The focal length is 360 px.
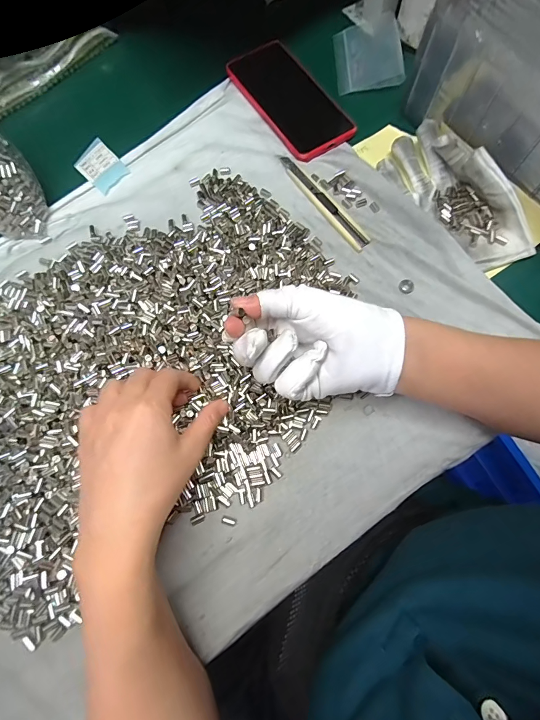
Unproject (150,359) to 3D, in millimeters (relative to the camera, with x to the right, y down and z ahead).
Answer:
(-105, 0, 315)

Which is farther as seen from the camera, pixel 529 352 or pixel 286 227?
pixel 286 227

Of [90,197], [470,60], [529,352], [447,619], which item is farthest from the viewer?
[90,197]

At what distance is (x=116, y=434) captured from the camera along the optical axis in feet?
0.757

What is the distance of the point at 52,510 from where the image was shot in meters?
0.278

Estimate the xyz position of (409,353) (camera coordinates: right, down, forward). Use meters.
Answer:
(0.098, -0.005, 0.252)

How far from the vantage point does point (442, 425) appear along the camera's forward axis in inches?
12.08

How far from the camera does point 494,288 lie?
33.2cm

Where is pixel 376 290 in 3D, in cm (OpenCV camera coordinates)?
(10.3, -6.7, 34.6)

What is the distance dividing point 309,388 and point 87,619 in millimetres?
200

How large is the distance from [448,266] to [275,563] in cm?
30.3

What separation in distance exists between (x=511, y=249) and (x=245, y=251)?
0.261 metres

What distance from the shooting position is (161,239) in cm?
35.6

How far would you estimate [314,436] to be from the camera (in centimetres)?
30.5

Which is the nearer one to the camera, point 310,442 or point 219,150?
point 310,442

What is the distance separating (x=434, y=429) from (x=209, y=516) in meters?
0.201

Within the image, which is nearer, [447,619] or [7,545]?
[447,619]

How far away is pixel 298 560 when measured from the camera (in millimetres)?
276

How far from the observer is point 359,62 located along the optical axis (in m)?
0.419

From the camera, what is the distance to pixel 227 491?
11.48 inches

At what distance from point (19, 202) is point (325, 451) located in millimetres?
367

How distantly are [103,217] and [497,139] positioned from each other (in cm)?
38.5

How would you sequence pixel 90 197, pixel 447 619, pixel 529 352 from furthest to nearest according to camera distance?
pixel 90 197
pixel 529 352
pixel 447 619
